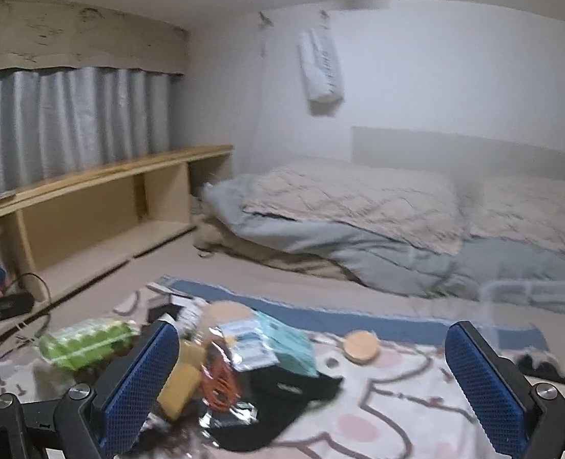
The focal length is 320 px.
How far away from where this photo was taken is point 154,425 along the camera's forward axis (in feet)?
1.130

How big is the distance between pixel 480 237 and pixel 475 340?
824 mm

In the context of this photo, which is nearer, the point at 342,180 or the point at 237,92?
the point at 342,180

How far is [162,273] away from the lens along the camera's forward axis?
2.945ft

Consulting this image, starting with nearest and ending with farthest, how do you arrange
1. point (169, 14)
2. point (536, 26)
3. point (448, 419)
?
point (448, 419)
point (536, 26)
point (169, 14)

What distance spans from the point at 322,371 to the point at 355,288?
342 mm

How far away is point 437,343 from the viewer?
0.537 metres

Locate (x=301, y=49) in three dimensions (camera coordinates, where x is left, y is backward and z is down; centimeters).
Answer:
(-6.3, -112.2, -72.1)

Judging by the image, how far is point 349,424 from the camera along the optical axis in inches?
15.80

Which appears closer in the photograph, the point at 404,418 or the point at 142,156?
the point at 404,418

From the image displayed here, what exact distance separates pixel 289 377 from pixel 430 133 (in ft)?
3.484

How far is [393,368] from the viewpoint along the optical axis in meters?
0.502

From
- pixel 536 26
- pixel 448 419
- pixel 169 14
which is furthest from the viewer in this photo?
pixel 169 14

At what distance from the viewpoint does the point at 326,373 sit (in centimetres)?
52.0

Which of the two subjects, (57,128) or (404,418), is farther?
(57,128)

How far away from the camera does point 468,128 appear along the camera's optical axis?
1037mm

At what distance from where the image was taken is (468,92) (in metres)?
0.994

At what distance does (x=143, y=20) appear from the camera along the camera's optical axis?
109.6 cm

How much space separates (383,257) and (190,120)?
120.5 cm

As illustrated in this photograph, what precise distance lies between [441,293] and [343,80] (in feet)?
2.993

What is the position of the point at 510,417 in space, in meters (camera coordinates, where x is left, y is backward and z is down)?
(-0.058, -0.055, 0.050)

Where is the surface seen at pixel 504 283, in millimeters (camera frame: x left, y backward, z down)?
(-326, -381, 81)

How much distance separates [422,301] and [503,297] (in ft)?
1.235
